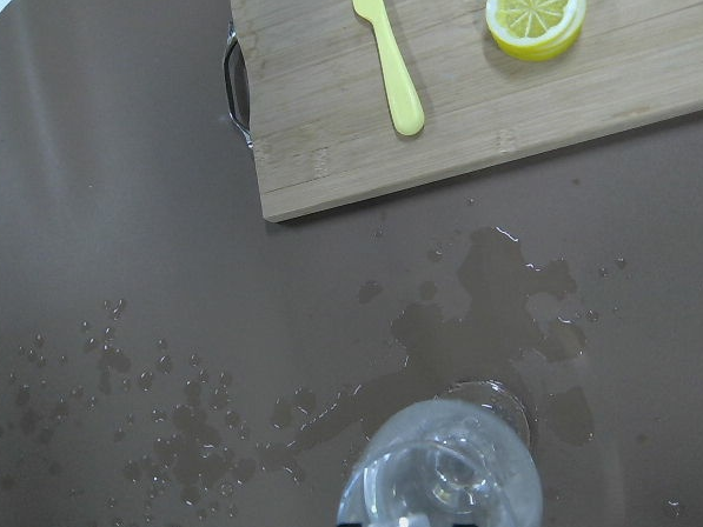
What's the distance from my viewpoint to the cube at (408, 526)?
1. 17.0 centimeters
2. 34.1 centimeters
1. 17.0 centimeters
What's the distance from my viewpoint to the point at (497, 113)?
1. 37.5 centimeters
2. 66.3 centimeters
1. 37.5 centimeters
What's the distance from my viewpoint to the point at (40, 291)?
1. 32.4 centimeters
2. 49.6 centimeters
2. 49.6 centimeters
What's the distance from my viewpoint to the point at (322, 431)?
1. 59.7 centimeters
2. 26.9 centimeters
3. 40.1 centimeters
3. 40.1 centimeters
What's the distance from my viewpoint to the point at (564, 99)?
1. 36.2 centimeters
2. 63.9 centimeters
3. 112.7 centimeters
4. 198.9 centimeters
1. 36.2 centimeters
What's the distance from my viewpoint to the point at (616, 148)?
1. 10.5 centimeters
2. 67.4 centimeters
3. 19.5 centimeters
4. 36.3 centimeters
4. 36.3 centimeters
